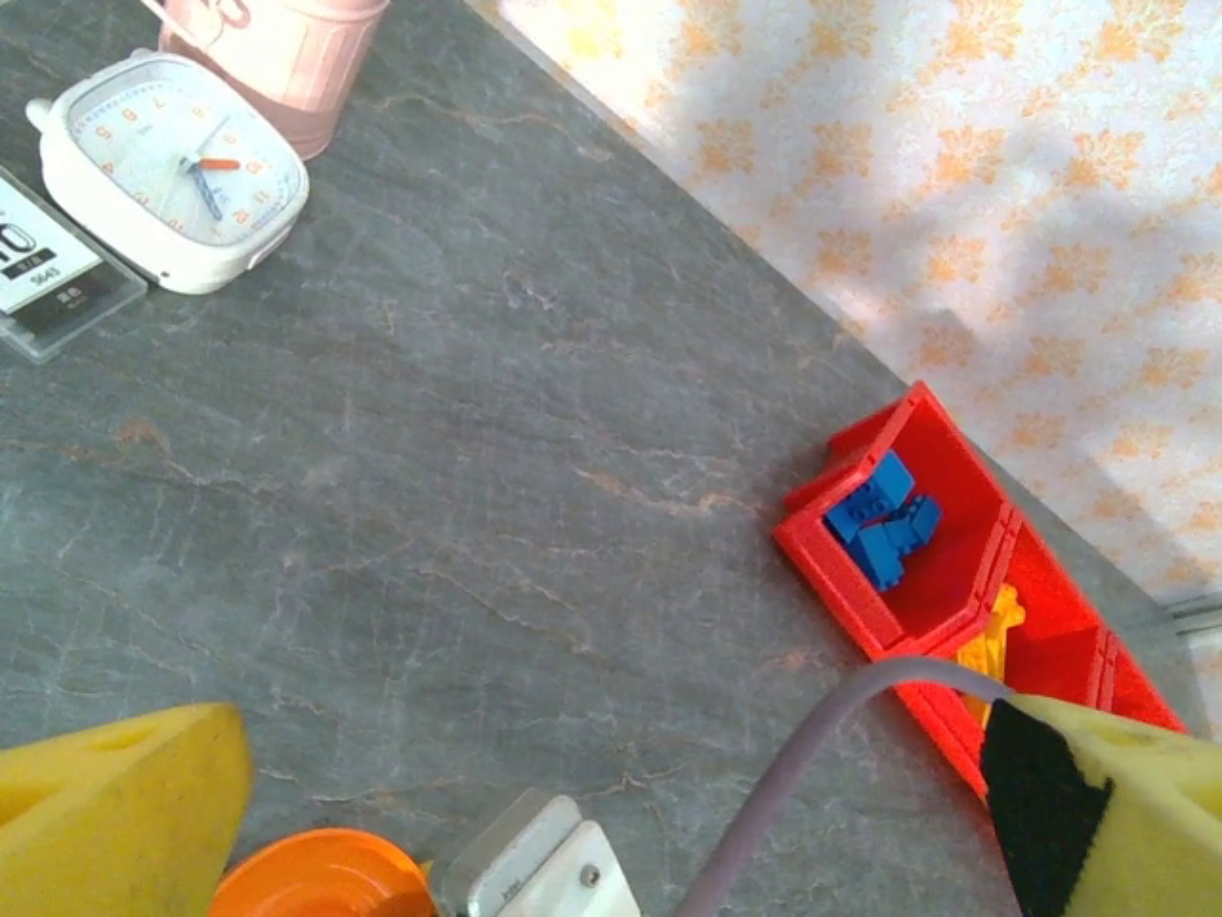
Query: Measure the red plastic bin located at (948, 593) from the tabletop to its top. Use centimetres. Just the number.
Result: 7.9
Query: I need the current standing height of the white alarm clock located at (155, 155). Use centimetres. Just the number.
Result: 4.8
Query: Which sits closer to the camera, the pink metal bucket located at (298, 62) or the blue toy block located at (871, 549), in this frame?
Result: pink metal bucket
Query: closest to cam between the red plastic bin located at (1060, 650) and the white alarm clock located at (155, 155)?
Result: white alarm clock
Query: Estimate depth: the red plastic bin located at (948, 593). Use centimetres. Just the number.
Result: 49.7
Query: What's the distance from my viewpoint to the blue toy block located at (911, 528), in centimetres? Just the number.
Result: 55.1
